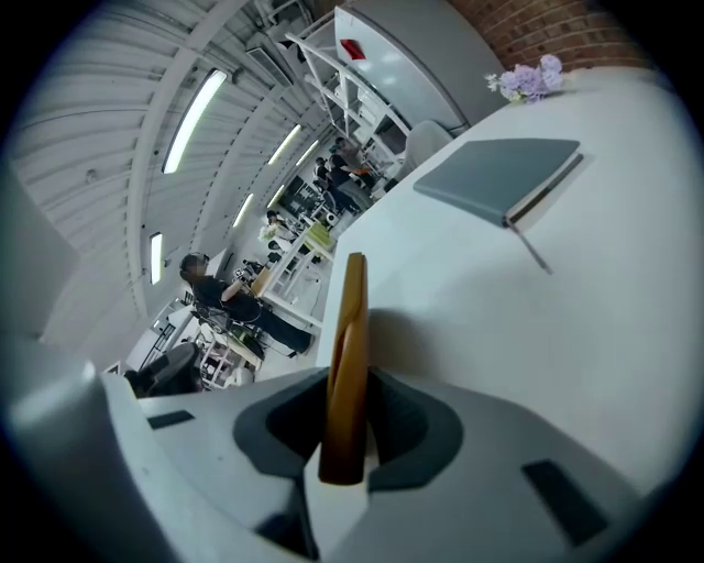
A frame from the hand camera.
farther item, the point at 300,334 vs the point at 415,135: The point at 300,334
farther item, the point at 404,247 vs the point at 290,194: The point at 290,194
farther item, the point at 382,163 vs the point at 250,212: The point at 250,212
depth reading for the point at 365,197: 3.09 meters
